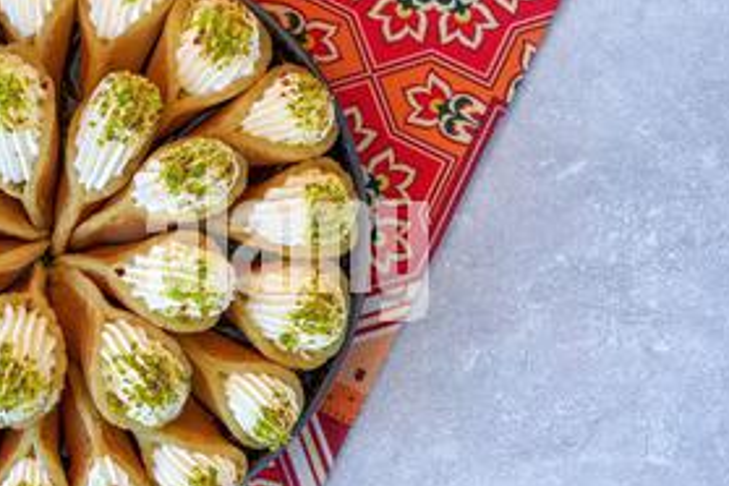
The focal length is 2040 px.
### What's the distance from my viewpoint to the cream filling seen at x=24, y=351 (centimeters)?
Approximately 82.0 centimeters

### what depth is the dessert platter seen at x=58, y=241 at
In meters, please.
Approximately 0.855 meters

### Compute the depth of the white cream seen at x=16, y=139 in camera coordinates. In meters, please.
Approximately 0.817 meters

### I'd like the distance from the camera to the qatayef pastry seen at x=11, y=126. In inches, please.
Approximately 32.0 inches

